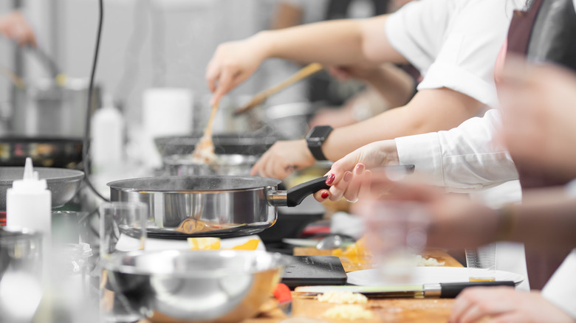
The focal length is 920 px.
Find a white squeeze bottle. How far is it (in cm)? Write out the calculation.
Pixel: (30, 203)
Edges: (26, 158), (44, 247)
Size in pixels = √((44 - 26)² + (247 - 158)²) = 91 px
Actual size ≈ 12.4 cm
Distance = focal length × actual size / size in pixels = 920 × 12.4 / 91 = 125.4 cm
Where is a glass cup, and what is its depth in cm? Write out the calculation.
Pixel: (396, 237)
Edges: (394, 201), (397, 282)
Size in pixels = √((397 - 394)² + (282 - 201)²) = 81 px
Actual size ≈ 9.0 cm
Distance = focal length × actual size / size in pixels = 920 × 9.0 / 81 = 102.2 cm
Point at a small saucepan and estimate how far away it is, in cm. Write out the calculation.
Pixel: (210, 203)
Edges: (112, 199), (326, 187)
Size in pixels = √((326 - 112)² + (199 - 187)²) = 214 px
Actual size ≈ 31.2 cm
Distance = focal length × actual size / size in pixels = 920 × 31.2 / 214 = 134.1 cm
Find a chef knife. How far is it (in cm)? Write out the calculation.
Pixel: (403, 290)
Edges: (294, 291), (512, 285)
Size in pixels = √((512 - 294)² + (291 - 285)²) = 218 px
Actual size ≈ 30.4 cm
Distance = focal length × actual size / size in pixels = 920 × 30.4 / 218 = 128.3 cm
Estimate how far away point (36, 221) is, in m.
1.262
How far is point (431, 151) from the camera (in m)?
1.475
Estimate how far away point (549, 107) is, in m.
1.028
